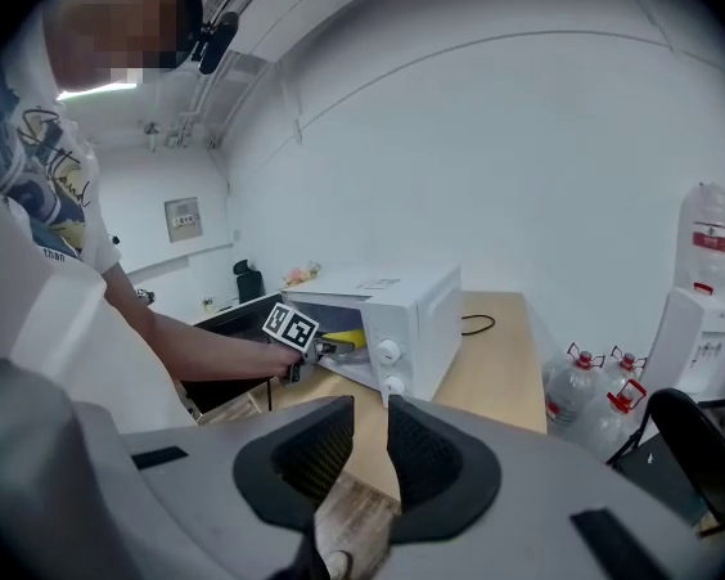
Relative to the camera, pixel (306, 217) sits at a depth of 1.54 m.
The range from the camera to the microwave near (401, 306) is 0.27 m.
The depth gap between pixel (446, 170) and the farther pixel (217, 205) is 1.47 m.
